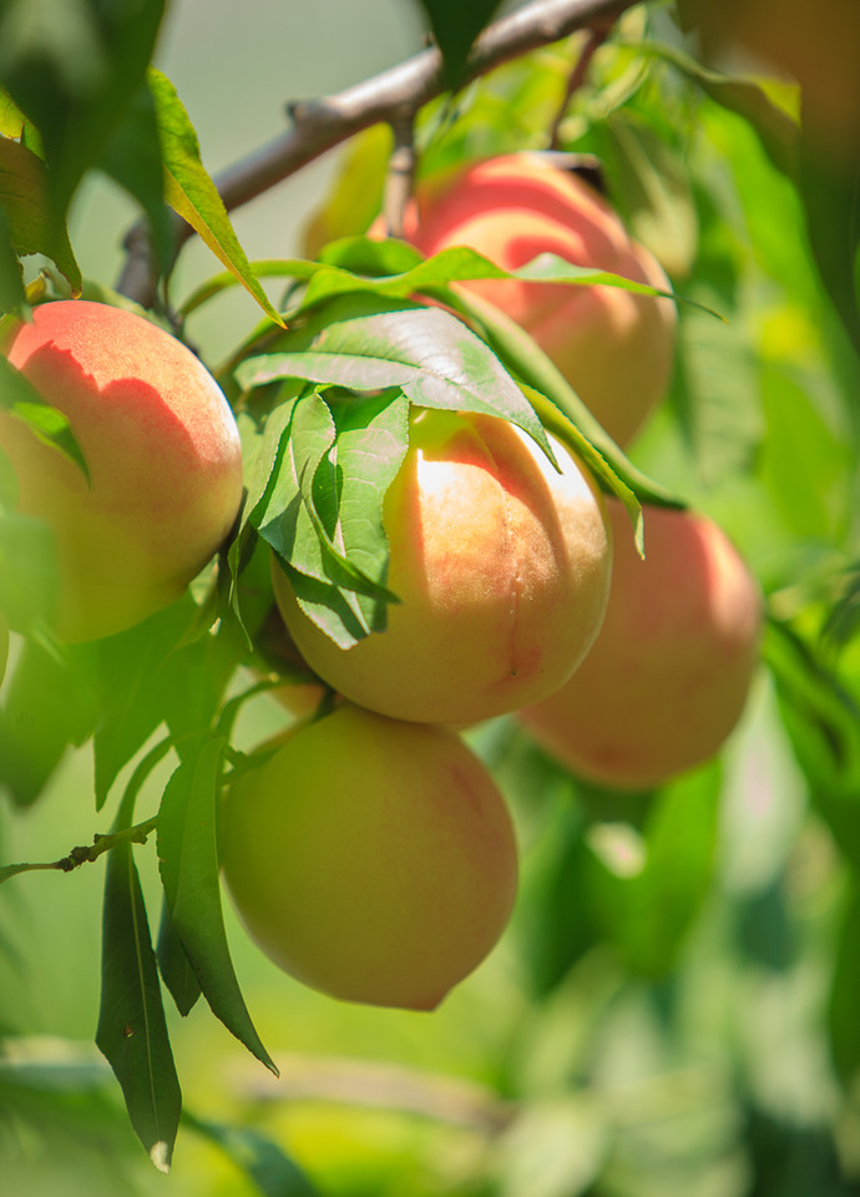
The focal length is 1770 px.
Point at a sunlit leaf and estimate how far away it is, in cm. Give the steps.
Position in the image: (198, 188)
Edges: (151, 69), (276, 323)
Size in pixels = √((276 − 151)² + (323 − 69)²) = 283 px
Physical size ≈ 5.8 cm
Depth = focal length × physical size / size in pixels = 1770 × 5.8 / 283 = 36.3 cm
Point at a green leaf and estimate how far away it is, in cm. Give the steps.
Position in the image: (137, 1005)
Edges: (130, 788), (160, 1170)
Size in pixels = √((160 − 130)² + (1170 − 788)²) = 383 px
Physical size ≈ 8.2 cm
Depth = focal length × physical size / size in pixels = 1770 × 8.2 / 383 = 37.9 cm
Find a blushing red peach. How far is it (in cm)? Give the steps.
Position in the image: (473, 576)
Edges: (393, 716), (555, 442)
Size in pixels = √((555 − 393)² + (716 − 442)²) = 318 px
Physical size ≈ 6.9 cm
Depth = focal length × physical size / size in pixels = 1770 × 6.9 / 318 = 38.4 cm
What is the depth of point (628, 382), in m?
0.49
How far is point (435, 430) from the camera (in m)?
0.39
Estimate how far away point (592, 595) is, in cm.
39.9
